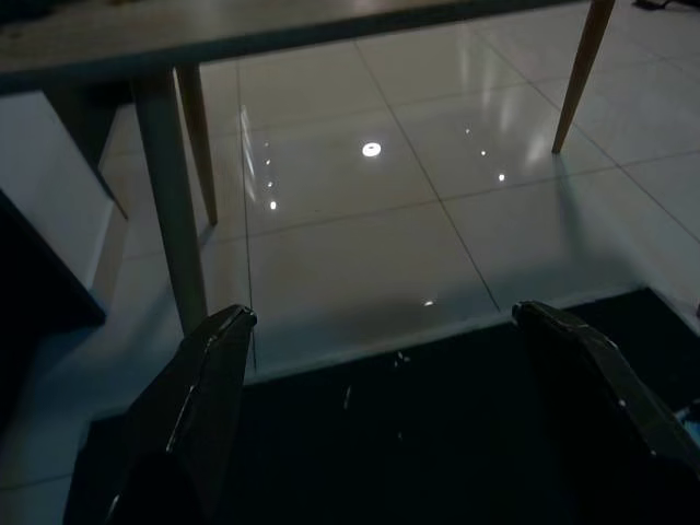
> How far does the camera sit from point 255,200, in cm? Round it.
approx. 125 cm
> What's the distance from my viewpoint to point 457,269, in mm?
approx. 1062 mm
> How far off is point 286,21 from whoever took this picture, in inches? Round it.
approx. 15 in
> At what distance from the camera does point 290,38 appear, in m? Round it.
approx. 0.37 m
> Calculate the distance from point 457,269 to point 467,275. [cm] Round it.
approx. 3 cm
